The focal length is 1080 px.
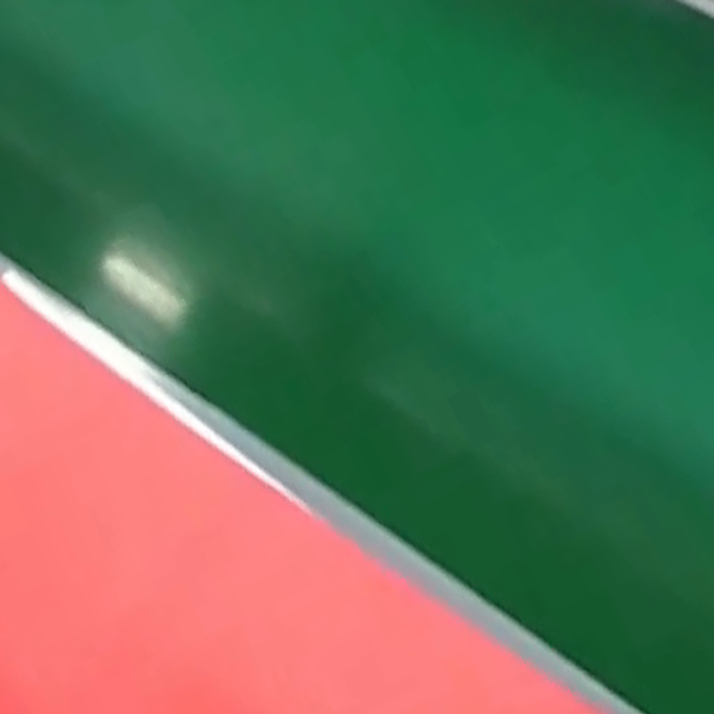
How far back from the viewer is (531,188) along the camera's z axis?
2.727ft

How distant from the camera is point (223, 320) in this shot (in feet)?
2.838

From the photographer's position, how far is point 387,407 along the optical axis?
0.883 m

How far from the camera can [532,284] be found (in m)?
0.858

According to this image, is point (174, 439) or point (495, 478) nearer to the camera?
point (174, 439)

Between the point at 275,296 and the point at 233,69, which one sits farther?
the point at 275,296

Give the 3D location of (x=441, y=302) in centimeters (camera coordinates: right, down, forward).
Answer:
(6.5, -4.4, 86.6)

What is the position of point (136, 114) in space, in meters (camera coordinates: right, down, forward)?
(-0.154, -0.170, 0.740)

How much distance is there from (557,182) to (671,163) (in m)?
0.080

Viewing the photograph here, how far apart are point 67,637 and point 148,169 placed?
45.2 cm

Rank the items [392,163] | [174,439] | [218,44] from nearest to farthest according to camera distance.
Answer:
[174,439]
[218,44]
[392,163]

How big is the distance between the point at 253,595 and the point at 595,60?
51.8 cm

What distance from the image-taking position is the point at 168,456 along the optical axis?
42.0 cm

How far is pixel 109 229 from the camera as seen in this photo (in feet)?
2.588

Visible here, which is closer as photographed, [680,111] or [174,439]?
[174,439]

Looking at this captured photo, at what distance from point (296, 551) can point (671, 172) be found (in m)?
0.522

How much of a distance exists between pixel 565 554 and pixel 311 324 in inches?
10.59

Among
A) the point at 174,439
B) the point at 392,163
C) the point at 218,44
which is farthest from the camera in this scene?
the point at 392,163

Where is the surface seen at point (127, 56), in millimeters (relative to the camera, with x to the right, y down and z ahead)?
(-156, -206, 721)

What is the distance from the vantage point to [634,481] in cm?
86.1

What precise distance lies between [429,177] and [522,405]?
0.202 meters

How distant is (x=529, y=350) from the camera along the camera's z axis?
2.871ft

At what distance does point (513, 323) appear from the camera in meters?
0.867
